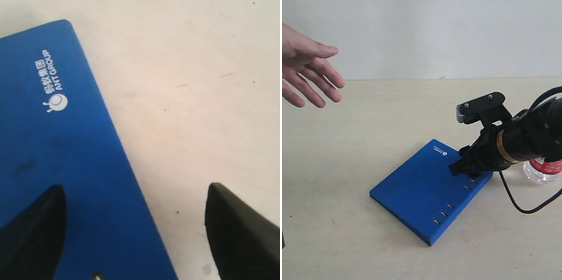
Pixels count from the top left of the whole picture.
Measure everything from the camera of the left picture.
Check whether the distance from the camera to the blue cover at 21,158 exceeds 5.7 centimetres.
Yes

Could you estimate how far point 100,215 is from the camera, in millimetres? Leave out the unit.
122

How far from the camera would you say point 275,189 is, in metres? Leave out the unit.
0.158

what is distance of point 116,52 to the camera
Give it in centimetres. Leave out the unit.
17.4

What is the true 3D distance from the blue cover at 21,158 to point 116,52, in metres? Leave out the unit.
0.086

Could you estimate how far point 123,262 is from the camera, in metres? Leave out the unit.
0.117

